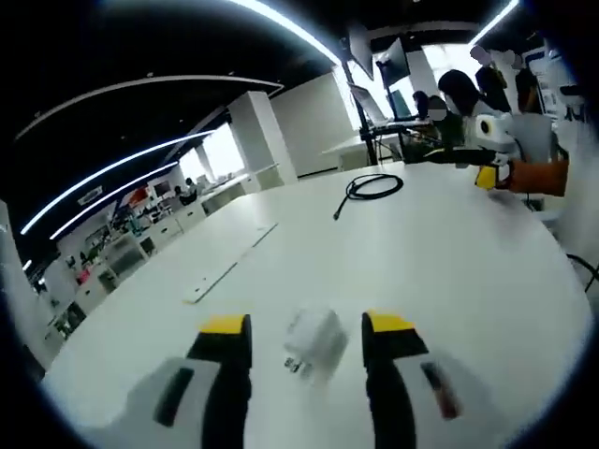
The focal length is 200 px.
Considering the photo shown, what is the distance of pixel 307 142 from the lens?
5.046 metres

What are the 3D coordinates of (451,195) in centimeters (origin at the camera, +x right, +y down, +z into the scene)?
(30.6, -5.9, 31.9)

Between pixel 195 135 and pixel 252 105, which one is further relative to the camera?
pixel 195 135

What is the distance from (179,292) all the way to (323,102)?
5.201m

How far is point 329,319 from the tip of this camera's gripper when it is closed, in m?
0.051

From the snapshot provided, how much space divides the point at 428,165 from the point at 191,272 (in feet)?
2.487

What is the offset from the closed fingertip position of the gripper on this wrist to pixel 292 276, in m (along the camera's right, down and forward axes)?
(-0.013, 0.027, 0.158)

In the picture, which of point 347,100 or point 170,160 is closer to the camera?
point 347,100

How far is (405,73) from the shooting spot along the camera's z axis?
3.301 ft

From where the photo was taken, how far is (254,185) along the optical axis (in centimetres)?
315.6

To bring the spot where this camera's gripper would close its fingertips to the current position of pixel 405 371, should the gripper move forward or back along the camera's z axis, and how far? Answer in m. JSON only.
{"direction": "back", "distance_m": 0.072}

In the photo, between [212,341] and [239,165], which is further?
[239,165]

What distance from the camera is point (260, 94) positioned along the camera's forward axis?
161.32 inches

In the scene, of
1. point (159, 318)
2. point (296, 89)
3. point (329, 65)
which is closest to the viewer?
point (159, 318)

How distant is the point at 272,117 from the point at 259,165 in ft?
4.248

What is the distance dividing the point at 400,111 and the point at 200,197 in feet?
10.068

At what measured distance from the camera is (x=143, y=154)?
12.343ft

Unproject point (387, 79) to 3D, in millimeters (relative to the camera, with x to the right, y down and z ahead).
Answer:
(732, -1253, 1264)

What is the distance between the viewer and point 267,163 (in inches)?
174.45

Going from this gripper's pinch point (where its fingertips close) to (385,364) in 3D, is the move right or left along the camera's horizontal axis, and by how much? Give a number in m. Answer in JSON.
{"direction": "right", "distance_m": 0.036}

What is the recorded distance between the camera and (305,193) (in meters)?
0.689

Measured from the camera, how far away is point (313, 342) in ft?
0.443

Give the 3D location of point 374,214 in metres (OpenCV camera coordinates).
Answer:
(0.140, -0.017, 0.369)

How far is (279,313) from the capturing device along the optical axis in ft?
0.724

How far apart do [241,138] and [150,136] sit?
2331 mm

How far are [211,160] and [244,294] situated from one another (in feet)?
20.554

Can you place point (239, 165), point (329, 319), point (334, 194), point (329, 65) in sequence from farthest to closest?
point (239, 165) → point (329, 65) → point (334, 194) → point (329, 319)
